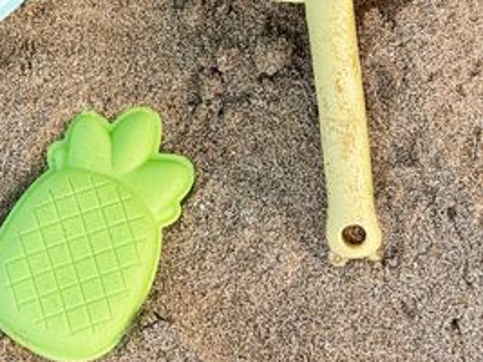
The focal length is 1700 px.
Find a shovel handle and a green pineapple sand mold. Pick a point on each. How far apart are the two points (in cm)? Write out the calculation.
Shovel handle: at (342, 123), depth ≈ 75.3 cm
Green pineapple sand mold: at (85, 238), depth ≈ 77.0 cm
Difference in the image plane ≈ 12.5 cm
Depth difference = 77.0 - 75.3 = 1.7 cm
Distance = √(difference in the image plane² + depth difference²) = √(12.5² + 1.7²) = 12.6 cm
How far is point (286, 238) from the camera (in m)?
0.78
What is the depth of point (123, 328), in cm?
77.2
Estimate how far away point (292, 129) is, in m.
0.78
